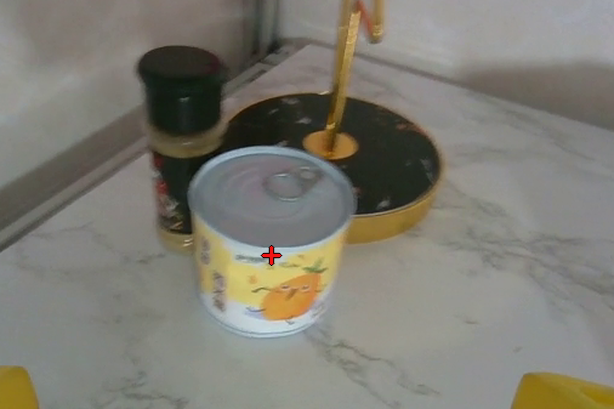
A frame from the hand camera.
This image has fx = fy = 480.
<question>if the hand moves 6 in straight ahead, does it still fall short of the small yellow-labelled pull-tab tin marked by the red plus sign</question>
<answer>no</answer>
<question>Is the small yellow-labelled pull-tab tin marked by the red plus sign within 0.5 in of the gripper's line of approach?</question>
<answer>no</answer>
